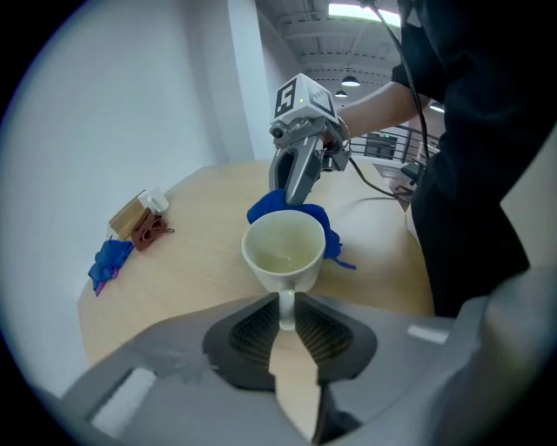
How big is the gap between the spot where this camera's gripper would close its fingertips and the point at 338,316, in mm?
53

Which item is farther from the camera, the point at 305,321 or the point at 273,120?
the point at 273,120

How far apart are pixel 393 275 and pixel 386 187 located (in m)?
0.285

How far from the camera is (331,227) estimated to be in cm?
25.1

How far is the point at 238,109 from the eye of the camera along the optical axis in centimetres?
74.8

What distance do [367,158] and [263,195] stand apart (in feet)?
9.285

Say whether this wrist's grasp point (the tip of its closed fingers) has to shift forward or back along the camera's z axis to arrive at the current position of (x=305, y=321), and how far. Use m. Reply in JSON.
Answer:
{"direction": "back", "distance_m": 0.021}

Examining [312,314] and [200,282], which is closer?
[312,314]

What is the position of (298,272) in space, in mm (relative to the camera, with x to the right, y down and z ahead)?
(17, 43, 115)

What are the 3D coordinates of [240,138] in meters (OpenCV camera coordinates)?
(-0.313, -0.684, 0.906)

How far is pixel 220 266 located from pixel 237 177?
0.395 m

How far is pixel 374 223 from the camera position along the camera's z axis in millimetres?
241

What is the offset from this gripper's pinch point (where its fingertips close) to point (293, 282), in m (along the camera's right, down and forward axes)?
(0.005, 0.001, 0.007)

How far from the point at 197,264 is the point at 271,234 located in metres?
0.184

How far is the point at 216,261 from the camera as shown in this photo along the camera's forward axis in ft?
0.751

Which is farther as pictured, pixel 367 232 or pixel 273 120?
pixel 367 232

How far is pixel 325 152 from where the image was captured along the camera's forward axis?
180 millimetres

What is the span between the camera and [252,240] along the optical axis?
0.146m

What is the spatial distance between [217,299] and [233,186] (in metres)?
0.371

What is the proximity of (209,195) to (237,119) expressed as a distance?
2.559 feet

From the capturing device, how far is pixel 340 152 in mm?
173

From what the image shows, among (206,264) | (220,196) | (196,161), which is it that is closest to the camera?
(206,264)

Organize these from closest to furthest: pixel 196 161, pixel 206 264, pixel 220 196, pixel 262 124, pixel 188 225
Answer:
pixel 206 264, pixel 188 225, pixel 220 196, pixel 196 161, pixel 262 124

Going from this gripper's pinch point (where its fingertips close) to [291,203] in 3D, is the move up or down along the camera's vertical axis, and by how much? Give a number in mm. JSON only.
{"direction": "up", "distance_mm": 80}

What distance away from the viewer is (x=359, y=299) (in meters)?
0.152

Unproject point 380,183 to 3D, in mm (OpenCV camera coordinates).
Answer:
(311, -128, 341)

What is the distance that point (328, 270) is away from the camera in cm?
19.0
